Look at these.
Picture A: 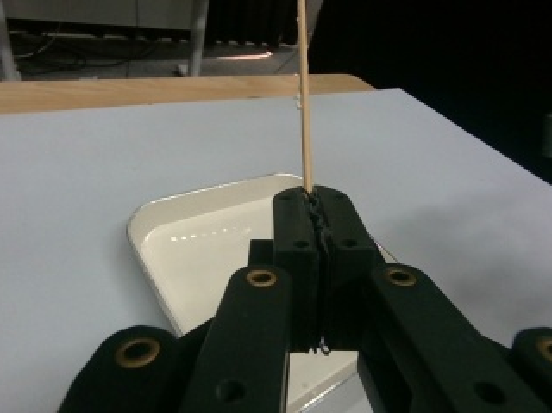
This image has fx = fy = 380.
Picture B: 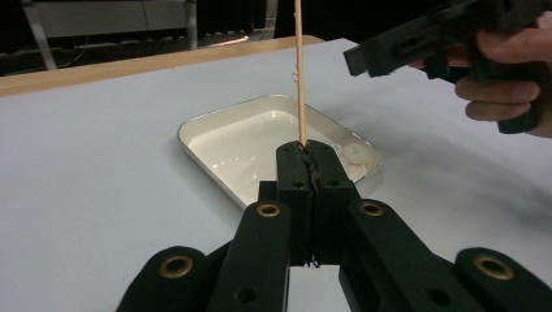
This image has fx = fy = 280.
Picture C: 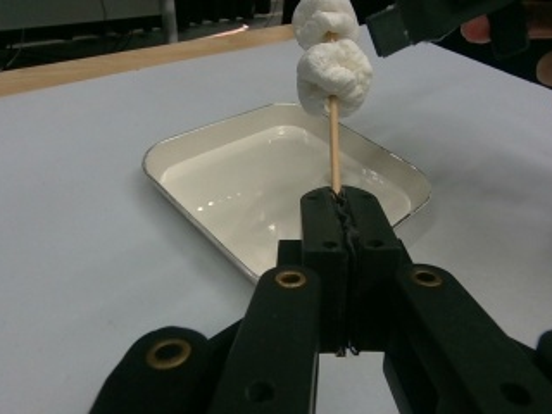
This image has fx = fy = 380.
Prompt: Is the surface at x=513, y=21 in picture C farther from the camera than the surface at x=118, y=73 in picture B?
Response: no

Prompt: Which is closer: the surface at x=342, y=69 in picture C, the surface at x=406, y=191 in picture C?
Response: the surface at x=342, y=69 in picture C

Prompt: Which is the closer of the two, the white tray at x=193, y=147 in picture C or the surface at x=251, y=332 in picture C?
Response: the surface at x=251, y=332 in picture C

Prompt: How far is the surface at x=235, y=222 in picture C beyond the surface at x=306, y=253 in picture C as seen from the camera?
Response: 15.5 cm

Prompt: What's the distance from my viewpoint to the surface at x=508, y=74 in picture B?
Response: 20.2 cm

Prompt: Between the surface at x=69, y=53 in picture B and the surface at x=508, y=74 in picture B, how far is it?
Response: 203.9 cm

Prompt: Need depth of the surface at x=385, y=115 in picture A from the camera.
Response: 49.0 cm

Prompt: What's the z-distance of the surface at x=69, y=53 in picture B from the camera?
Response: 162.1 cm

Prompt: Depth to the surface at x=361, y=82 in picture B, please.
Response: 44.7 cm

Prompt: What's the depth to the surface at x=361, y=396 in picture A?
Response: 19.5 cm

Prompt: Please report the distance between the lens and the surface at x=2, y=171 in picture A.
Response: 25.1 cm

